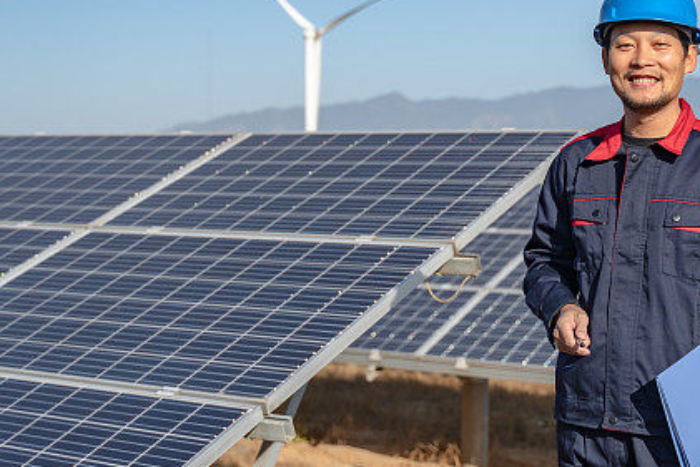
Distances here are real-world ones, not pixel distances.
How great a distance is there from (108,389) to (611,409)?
4.17 m

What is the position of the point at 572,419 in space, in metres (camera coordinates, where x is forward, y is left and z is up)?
(4.62, -0.92, -0.76)

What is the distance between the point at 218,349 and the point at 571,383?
3598 mm

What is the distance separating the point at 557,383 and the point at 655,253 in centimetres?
71

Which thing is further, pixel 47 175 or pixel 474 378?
pixel 474 378

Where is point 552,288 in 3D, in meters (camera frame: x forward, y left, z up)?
(4.82, -0.88, -0.24)

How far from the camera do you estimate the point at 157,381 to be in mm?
7598

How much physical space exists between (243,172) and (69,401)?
3913 mm

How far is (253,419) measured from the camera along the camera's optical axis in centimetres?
688

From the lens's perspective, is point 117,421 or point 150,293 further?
point 150,293

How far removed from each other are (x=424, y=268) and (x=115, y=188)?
4.62m

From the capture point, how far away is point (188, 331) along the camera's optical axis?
321 inches

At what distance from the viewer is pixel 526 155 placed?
9.77 m

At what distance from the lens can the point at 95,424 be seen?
7.27 metres

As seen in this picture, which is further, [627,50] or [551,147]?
[551,147]

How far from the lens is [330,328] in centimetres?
758

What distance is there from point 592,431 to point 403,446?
12204mm

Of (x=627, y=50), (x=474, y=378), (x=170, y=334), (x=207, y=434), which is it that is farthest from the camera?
(x=474, y=378)

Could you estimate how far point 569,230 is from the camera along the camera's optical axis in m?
4.92

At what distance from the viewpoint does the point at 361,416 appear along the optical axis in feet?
61.4

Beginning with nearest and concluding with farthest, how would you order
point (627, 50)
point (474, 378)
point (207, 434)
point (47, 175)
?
point (627, 50)
point (207, 434)
point (47, 175)
point (474, 378)

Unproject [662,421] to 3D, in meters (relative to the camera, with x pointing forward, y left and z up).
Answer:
(4.41, -1.23, -0.74)

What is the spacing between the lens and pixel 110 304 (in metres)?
8.83
